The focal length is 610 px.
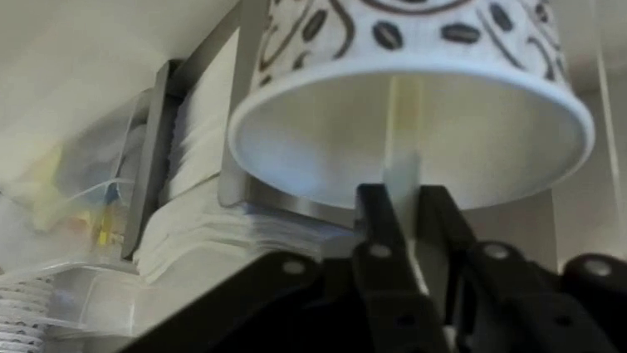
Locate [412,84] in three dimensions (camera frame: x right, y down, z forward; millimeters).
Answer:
(27, -26, 169)

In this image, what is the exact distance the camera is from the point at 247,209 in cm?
20.8

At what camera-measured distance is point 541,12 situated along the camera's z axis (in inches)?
5.53

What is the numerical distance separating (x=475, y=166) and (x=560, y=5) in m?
0.130

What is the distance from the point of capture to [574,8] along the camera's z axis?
0.272 meters

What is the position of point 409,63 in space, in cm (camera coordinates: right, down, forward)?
(1.9, -2.2, 11.9)

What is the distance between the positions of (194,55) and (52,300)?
41.1 centimetres

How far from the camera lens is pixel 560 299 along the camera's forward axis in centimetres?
10.5

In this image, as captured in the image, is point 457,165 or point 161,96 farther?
point 161,96

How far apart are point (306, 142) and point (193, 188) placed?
0.098m

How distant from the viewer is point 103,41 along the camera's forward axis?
323mm

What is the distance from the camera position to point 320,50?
12.7 centimetres

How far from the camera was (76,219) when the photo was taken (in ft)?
1.307

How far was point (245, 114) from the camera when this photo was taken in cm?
14.1

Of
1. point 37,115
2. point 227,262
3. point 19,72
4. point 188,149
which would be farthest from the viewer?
point 37,115

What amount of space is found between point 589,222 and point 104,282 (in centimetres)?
49.2

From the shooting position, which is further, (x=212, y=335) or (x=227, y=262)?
(x=227, y=262)

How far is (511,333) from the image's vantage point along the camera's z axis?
0.102m

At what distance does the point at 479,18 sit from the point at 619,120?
0.738ft

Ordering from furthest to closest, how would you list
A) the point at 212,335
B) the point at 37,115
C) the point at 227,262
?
the point at 37,115
the point at 227,262
the point at 212,335

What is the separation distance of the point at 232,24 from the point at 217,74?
2.7cm

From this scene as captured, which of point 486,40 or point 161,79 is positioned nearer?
point 486,40

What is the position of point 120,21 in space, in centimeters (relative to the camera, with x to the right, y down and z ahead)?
(-9.8, -7.9, 30.5)
